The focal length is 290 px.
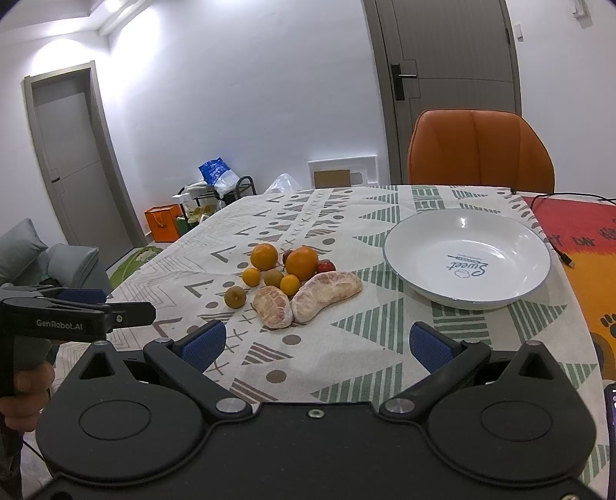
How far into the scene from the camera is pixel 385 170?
178.5cm

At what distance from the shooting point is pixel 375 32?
1.323 metres

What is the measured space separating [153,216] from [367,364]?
2748mm

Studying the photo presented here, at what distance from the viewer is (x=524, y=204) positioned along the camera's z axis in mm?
414

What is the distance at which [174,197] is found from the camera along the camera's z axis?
2.067 meters

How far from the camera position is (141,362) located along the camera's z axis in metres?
0.074

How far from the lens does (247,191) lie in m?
2.130

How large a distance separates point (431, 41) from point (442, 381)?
73.77 inches

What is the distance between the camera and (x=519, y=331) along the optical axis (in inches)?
8.85

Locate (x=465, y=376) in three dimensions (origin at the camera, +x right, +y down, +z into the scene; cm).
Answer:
(4.1, 3.4, 6.6)

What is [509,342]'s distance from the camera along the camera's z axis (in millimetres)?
218

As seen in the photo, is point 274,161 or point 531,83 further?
point 274,161

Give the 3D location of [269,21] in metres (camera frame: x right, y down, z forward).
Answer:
(-0.312, -1.552, 1.432)

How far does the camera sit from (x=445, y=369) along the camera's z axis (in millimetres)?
70

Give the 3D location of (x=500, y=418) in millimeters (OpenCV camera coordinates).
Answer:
(39, 35, 45)

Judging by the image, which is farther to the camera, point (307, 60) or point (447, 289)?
point (307, 60)

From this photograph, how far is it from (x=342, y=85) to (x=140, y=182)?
217.5 centimetres

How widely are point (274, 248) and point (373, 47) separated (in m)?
1.629

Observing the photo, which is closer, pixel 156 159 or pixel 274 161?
pixel 274 161

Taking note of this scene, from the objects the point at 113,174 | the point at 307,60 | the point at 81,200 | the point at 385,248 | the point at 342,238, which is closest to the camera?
the point at 385,248

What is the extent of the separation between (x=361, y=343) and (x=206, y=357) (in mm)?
181

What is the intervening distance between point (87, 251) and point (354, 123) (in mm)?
1827

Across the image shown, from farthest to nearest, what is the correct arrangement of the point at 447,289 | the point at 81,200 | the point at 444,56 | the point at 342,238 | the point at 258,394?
the point at 81,200
the point at 444,56
the point at 342,238
the point at 447,289
the point at 258,394
